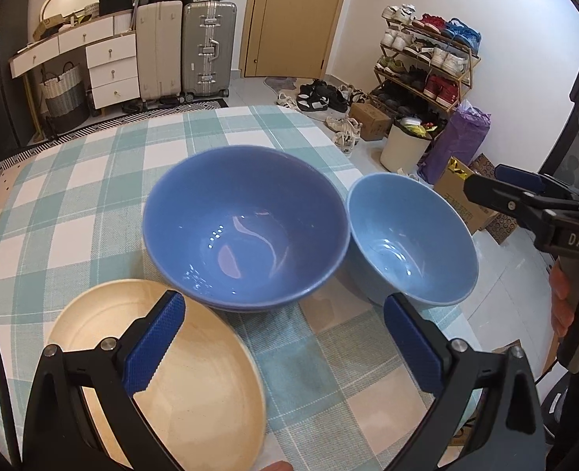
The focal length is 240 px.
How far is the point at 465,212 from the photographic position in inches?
43.91

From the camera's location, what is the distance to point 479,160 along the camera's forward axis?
1.384m

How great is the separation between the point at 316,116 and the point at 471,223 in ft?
4.718

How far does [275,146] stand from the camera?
1.624 ft

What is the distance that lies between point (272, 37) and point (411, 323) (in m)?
2.916

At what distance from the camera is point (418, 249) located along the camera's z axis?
346 mm

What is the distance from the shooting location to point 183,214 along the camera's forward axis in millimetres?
265

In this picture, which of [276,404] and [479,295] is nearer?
[276,404]

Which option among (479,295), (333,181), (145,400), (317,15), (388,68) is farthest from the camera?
(317,15)

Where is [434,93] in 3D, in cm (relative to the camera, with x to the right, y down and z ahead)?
(110.5, -103.7, 132.9)

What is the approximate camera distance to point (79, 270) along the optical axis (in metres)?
0.243

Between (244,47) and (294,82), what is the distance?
0.722 meters

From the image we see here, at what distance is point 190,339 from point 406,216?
0.348 meters

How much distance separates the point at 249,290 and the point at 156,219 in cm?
12.7

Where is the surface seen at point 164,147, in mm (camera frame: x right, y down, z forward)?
(-264, -183, 435)

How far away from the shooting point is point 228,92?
1.833m

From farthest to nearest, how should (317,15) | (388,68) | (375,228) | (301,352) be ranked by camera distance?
(317,15), (388,68), (375,228), (301,352)

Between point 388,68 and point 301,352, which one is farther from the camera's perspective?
point 388,68

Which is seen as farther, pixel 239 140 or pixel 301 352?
pixel 239 140

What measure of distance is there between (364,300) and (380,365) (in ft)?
0.308

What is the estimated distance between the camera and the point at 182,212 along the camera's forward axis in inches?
10.37

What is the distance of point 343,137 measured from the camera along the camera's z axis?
1.418m

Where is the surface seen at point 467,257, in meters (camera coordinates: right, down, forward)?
(0.255, 0.035, 0.275)
